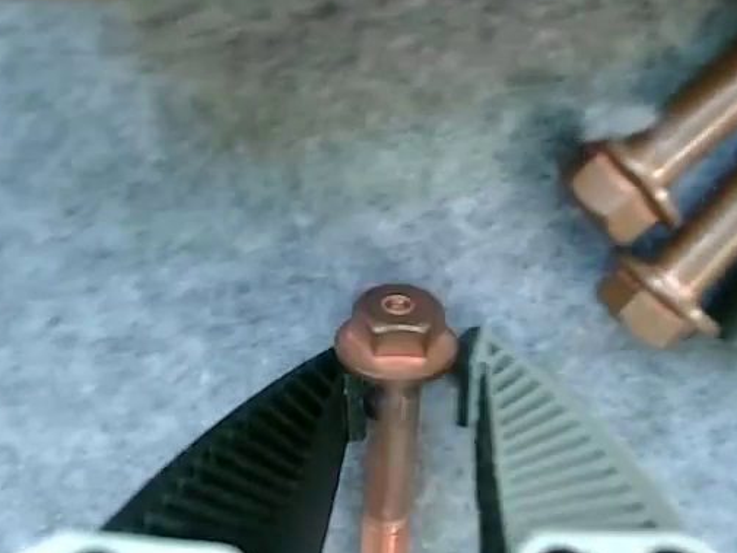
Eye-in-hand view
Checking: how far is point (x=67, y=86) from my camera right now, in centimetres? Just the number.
9.7
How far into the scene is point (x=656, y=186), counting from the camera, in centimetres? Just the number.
9.0
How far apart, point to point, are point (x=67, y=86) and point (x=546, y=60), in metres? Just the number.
0.069
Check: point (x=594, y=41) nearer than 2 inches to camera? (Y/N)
N
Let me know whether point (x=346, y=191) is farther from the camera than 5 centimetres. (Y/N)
Y
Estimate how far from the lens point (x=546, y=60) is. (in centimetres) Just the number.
9.1
